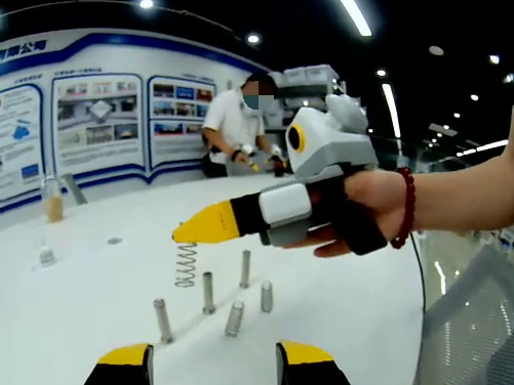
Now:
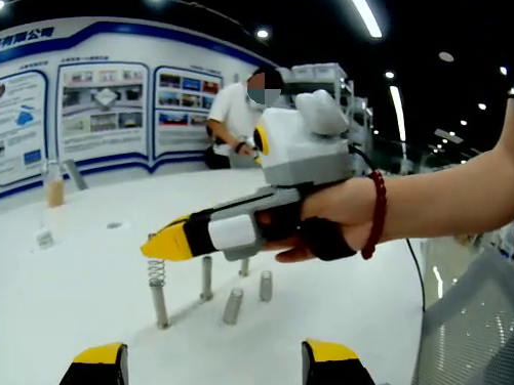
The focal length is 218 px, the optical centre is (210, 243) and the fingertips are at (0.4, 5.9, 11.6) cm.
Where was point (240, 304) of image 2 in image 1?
[242, 316]
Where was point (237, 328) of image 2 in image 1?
[240, 339]
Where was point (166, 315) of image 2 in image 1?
[170, 331]
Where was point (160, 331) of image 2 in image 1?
[165, 345]
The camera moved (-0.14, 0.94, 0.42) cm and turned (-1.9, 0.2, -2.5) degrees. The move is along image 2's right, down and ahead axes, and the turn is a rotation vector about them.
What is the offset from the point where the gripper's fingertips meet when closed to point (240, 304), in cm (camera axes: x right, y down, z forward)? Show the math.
Same point in image 1: (242, 316)
Lens distortion: small
With the camera's turn undone = (242, 316) rotated by (1.9, -0.2, 2.5) degrees = (238, 309)
Shift in y = 309 - 304 = 5 px, too small to triangulate
Depth ≈ 26.0 cm
Right of the camera ≈ 3.7 cm
Down from the camera ≈ 7.6 cm
Offset = (right, down, depth) - fingertips = (3.7, 7.6, 26.0) - (0.4, 5.9, 11.6) = (3.3, 1.7, 14.4) cm
Is that point where the fingertips would close? no
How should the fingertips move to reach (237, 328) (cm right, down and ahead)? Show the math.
Same point in image 1: (240, 339)
Lens distortion: small
With the camera's turn undone = (240, 339) rotated by (1.9, -0.2, 2.5) degrees = (235, 332)
Shift in y = 332 - 328 = 4 px, too small to triangulate
Depth ≈ 22.7 cm
Right of the camera ≈ 3.0 cm
Down from the camera ≈ 9.4 cm
Offset = (right, down, depth) - fingertips = (3.0, 9.4, 22.7) - (0.4, 5.9, 11.6) = (2.6, 3.5, 11.1) cm
Is that point where the fingertips would close? no
